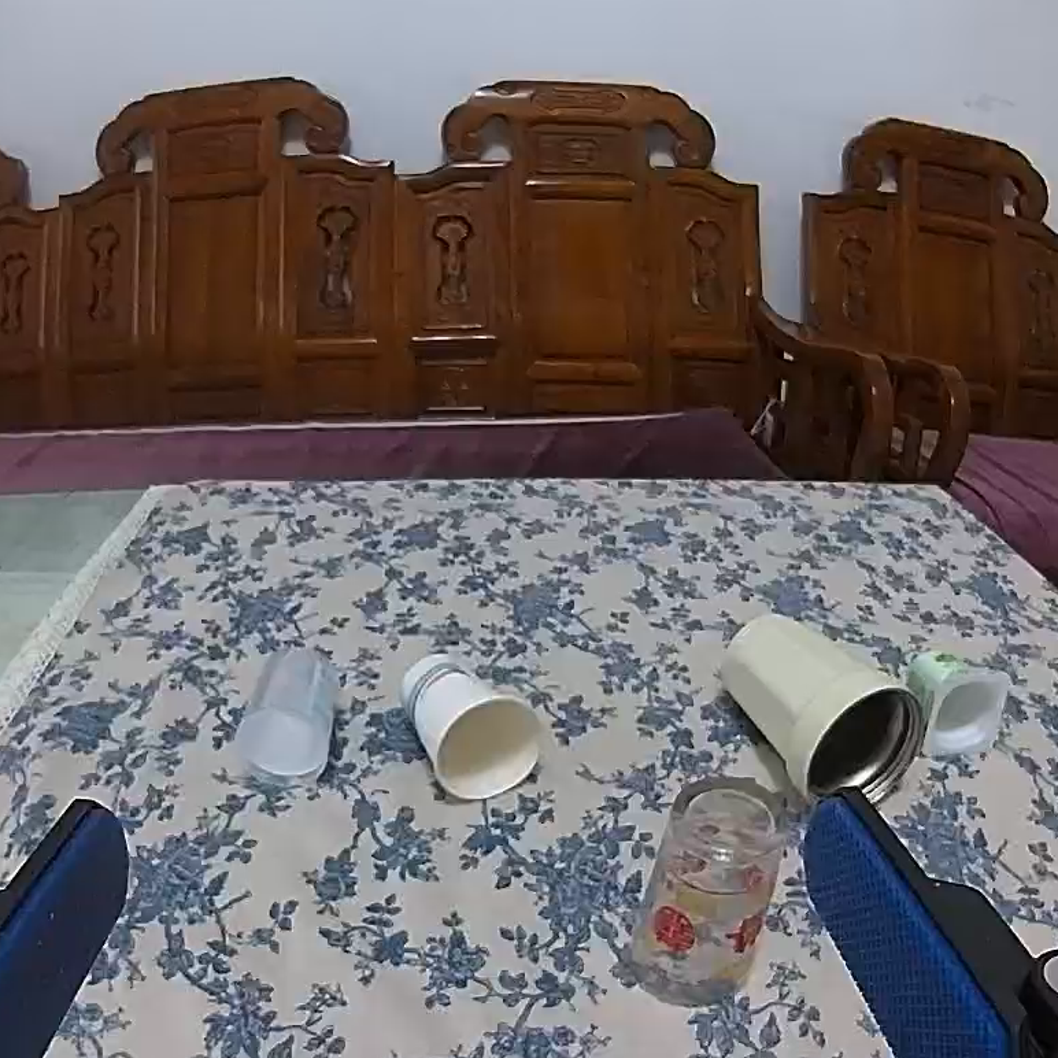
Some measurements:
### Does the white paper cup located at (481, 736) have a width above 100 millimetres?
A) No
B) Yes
A)

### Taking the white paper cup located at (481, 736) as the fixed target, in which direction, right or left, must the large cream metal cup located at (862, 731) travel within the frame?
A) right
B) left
B)

